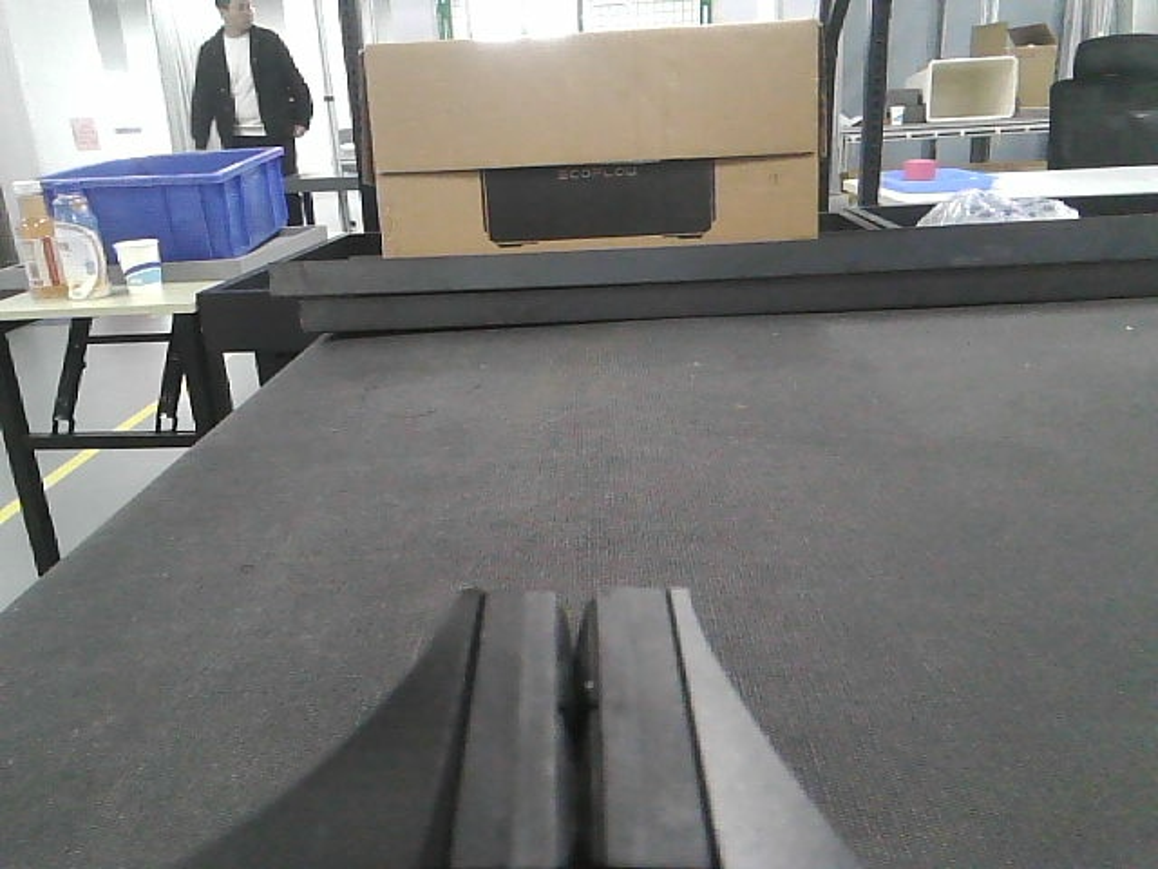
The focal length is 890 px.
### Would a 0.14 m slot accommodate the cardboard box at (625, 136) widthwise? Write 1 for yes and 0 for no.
0

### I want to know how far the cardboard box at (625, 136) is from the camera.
90 cm

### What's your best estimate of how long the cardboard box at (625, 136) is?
44 cm

